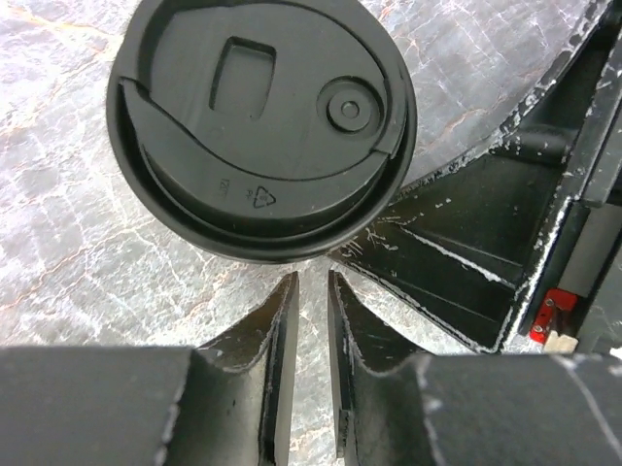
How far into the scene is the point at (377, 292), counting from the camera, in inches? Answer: 7.9 inches
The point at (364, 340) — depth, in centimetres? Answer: 8.3 centimetres
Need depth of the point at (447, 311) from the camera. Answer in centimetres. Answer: 12.7 centimetres
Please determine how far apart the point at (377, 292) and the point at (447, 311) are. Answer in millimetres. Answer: 75 millimetres
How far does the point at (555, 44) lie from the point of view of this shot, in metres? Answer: 0.236 metres
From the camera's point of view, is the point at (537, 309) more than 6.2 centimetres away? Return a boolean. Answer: true
